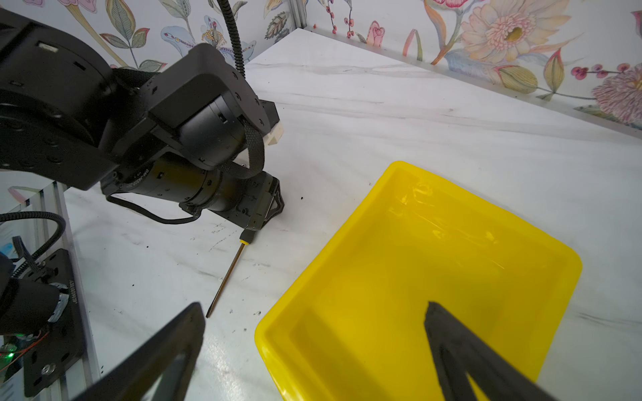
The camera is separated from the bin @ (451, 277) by two hundred sixty millimetres.
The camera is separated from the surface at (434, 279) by two hundred sixty-three millimetres.
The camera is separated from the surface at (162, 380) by seventy-eight millimetres.
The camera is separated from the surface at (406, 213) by three hundred five millimetres.
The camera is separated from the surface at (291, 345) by two hundred fifty-two millimetres.
